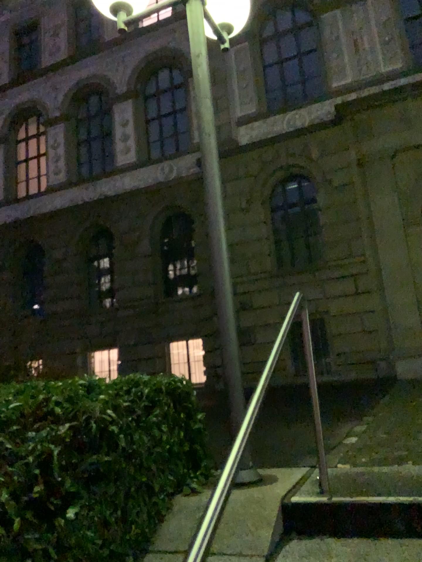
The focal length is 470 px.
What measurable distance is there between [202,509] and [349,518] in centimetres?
69

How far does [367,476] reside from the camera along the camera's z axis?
94.6 inches

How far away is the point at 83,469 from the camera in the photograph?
1986 millimetres

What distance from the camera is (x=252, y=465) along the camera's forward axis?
301 cm

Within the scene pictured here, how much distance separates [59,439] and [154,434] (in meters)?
0.55

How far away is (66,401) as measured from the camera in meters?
2.31

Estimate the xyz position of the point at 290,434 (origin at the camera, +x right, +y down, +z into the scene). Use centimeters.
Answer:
(65, 130, 382)

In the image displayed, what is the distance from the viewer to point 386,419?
3.84 metres

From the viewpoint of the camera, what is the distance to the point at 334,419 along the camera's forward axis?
416 centimetres

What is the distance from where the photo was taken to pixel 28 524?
1.76 metres

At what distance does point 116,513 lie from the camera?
6.58ft

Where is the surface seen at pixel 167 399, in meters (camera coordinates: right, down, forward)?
(-0.25, 0.72, 2.74)

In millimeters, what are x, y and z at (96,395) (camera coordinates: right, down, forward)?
(-590, 626, 2457)

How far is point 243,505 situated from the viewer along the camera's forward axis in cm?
223
